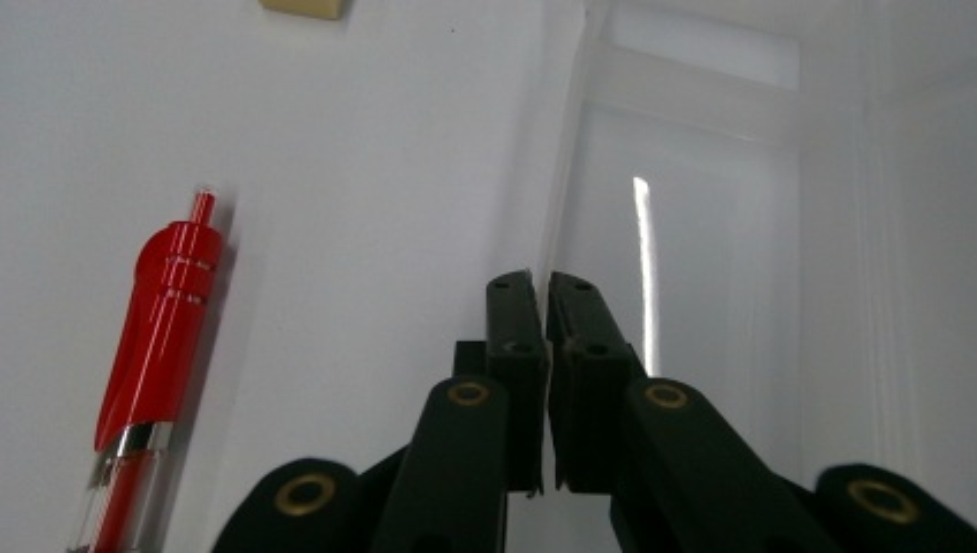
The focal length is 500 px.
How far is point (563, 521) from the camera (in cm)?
9.7
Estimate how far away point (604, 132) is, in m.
0.139
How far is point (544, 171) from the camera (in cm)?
13.4
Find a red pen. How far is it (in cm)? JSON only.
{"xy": [180, 250], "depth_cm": 11.1}
